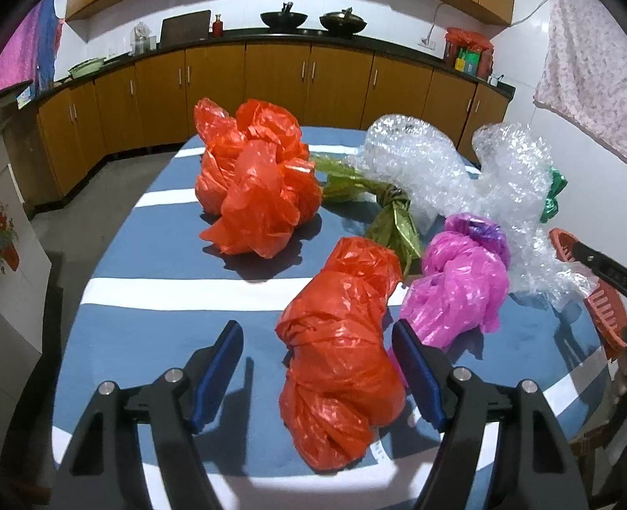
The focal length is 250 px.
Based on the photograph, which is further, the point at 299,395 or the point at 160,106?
the point at 160,106

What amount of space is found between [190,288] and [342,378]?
12.9 cm

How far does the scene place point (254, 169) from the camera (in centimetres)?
15.4

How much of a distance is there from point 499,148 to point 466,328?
0.186 m

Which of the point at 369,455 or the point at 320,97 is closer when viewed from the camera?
the point at 369,455

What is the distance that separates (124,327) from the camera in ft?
0.439

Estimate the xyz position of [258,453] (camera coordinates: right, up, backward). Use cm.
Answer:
(-2.8, -9.9, -9.7)

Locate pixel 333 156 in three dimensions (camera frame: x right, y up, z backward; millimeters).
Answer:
(28, 139, -342)

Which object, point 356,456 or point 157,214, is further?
point 157,214

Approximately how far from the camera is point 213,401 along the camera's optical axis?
0.070m

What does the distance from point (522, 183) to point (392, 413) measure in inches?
8.70

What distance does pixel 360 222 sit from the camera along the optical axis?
23.6 cm

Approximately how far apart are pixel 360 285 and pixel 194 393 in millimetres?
80

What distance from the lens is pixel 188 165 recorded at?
0.300 m

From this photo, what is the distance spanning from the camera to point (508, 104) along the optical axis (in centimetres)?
127.3

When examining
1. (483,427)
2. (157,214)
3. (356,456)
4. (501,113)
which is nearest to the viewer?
(483,427)

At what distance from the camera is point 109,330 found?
0.129 m

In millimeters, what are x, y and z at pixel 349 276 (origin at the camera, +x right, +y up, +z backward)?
(16, -10, -112)

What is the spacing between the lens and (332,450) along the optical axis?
83 millimetres

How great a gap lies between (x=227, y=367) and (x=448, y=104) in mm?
1932

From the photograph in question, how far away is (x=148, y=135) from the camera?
1.326 m

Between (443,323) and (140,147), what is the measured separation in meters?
1.986

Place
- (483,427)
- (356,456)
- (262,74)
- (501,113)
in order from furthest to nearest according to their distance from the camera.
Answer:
(501,113) > (262,74) > (356,456) > (483,427)
